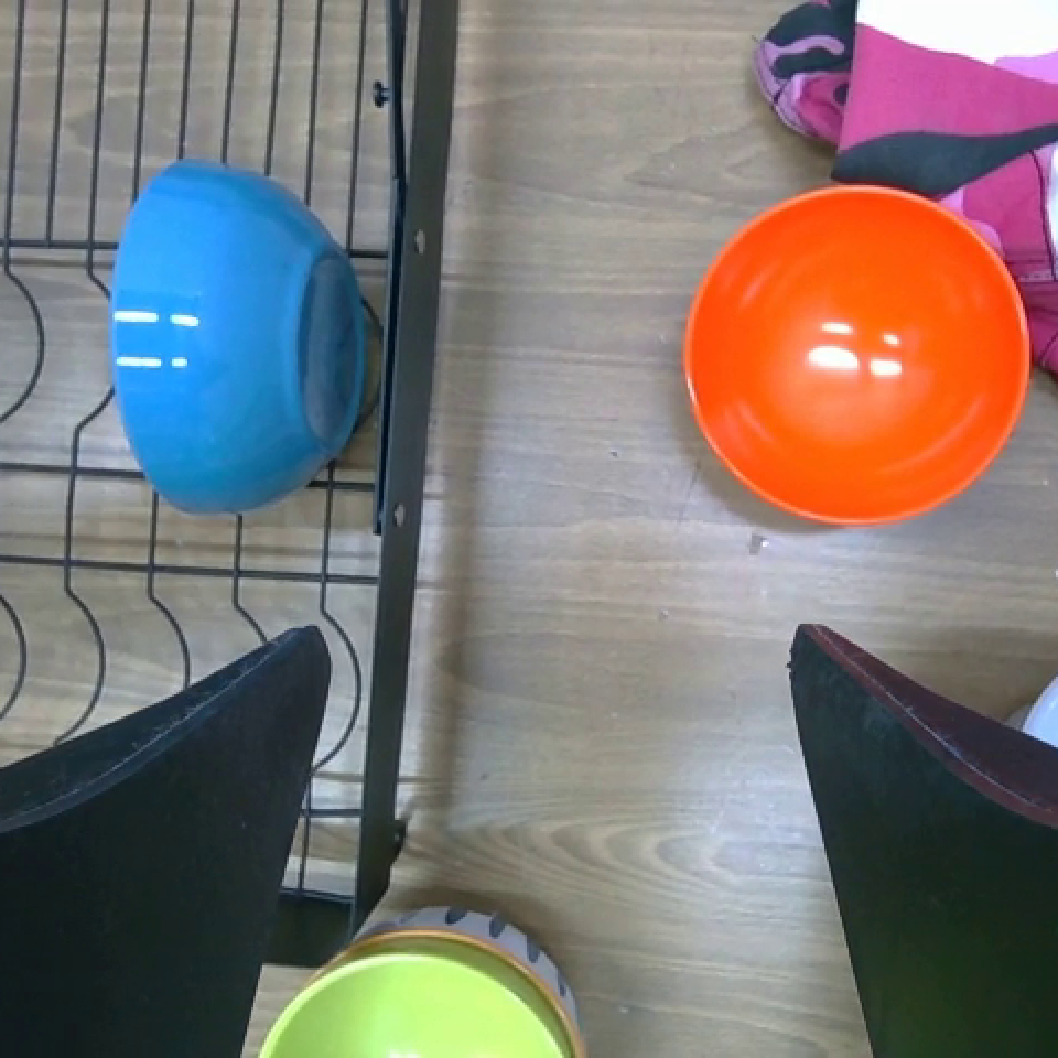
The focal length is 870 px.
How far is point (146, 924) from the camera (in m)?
0.090
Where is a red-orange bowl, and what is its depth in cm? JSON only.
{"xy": [856, 358], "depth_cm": 31.0}
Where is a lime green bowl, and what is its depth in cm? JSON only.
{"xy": [424, 997], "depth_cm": 29.1}
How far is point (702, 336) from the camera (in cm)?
29.4
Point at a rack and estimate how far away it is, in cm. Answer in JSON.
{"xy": [51, 596], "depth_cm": 36.5}
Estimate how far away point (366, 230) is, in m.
0.355
